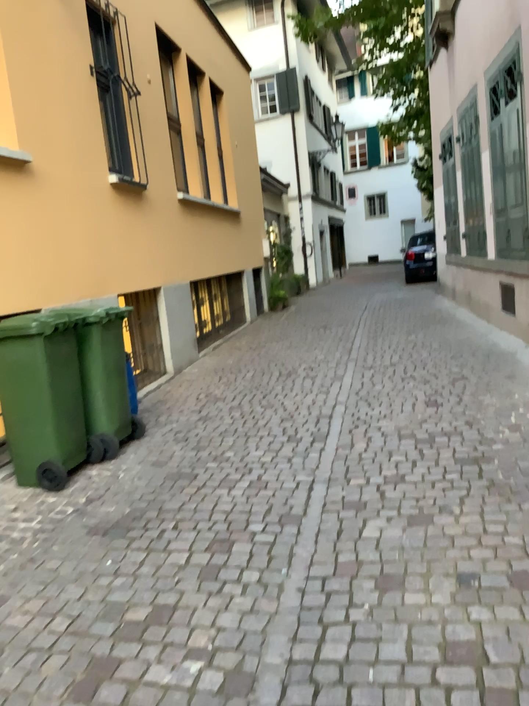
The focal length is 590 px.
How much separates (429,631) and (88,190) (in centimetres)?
426

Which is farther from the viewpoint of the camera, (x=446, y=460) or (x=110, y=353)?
(x=110, y=353)

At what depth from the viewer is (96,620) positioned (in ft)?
7.37

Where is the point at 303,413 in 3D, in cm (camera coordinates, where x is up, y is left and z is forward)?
(-55, -32, 475)

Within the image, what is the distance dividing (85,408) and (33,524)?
0.94m

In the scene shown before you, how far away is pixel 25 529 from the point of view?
303cm

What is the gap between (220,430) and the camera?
14.8 ft

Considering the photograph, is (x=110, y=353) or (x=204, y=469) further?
(x=110, y=353)

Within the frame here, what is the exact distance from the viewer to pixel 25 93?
4.31 m

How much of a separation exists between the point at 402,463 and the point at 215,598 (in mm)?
1565

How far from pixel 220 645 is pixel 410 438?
219 cm

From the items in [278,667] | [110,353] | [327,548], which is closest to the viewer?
[278,667]

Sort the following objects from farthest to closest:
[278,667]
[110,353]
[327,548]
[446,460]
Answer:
[110,353] → [446,460] → [327,548] → [278,667]

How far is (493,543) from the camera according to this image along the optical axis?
246 cm

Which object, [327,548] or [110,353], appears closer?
[327,548]

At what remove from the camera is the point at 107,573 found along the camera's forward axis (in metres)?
2.57

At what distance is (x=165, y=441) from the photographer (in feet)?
14.2

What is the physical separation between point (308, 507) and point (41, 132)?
3.43 metres

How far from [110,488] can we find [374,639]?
1.99m

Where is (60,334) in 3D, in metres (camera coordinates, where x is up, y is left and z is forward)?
(0.07, 1.24, 3.59)

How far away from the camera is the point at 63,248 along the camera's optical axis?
455 centimetres

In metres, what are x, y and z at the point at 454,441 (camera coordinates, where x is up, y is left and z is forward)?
(-0.60, -1.20, 3.70)

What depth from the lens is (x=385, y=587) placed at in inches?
89.1
